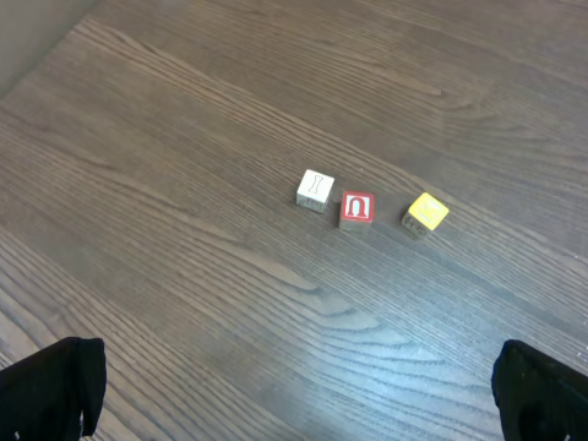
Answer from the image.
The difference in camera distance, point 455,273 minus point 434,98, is -7.7 centimetres.
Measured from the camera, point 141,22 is 52.3 centimetres away.
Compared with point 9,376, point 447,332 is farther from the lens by 30.6 centimetres.
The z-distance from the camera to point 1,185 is 43.7 centimetres.
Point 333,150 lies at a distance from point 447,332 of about 22.2 centimetres.
